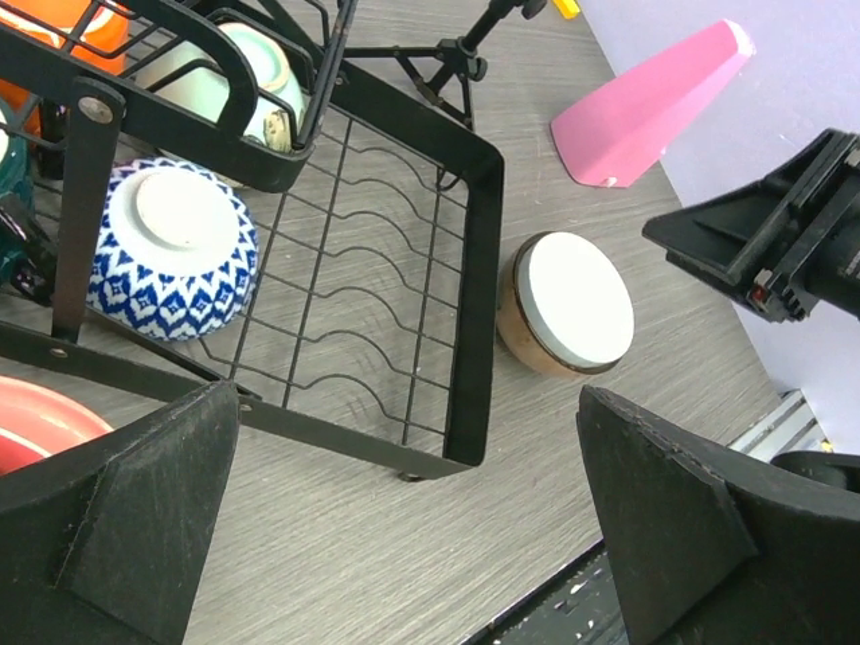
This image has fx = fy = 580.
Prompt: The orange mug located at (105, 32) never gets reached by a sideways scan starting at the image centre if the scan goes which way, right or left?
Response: right

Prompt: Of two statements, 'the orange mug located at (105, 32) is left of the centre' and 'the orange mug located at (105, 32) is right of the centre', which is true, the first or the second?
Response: the first

